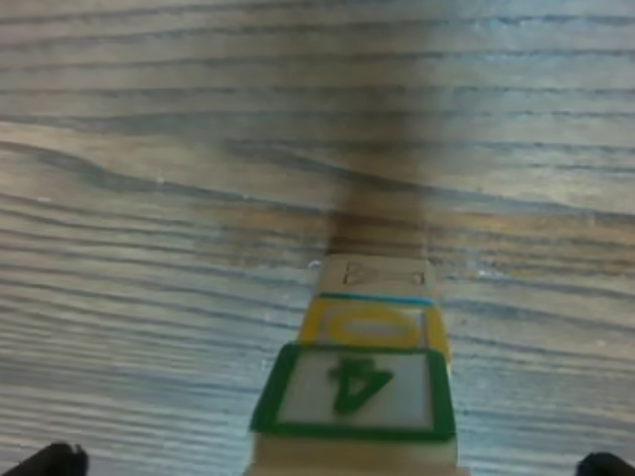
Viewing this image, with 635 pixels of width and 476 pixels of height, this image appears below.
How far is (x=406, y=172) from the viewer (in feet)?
0.530

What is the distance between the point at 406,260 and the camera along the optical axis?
0.549 feet

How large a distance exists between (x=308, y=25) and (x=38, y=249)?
100 mm

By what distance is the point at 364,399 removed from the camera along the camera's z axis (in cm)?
10.3

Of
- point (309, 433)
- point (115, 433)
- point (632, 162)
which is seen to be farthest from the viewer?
point (115, 433)

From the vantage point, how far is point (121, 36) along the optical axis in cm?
16.1

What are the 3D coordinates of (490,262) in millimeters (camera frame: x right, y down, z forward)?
(48, 7, 165)

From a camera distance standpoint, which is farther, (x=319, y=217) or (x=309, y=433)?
(x=319, y=217)

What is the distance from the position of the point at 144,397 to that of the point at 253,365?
3.7 centimetres

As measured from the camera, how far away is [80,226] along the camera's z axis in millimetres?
178

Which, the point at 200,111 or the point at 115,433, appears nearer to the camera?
the point at 200,111

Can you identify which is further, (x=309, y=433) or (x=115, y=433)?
(x=115, y=433)

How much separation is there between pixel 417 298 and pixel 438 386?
0.126ft

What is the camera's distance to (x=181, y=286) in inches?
7.03

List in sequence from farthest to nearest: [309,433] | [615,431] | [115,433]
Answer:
[115,433] > [615,431] > [309,433]

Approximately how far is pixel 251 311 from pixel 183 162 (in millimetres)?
46

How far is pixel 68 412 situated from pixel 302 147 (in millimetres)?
114

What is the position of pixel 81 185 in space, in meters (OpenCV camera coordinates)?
(-0.065, -0.015, 0.174)

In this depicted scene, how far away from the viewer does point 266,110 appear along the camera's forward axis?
162 mm

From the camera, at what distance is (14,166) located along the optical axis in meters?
0.175

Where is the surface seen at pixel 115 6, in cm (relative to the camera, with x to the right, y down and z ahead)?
(-5.1, -5.9, 16.0)

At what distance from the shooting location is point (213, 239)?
0.569ft

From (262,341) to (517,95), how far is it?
98mm
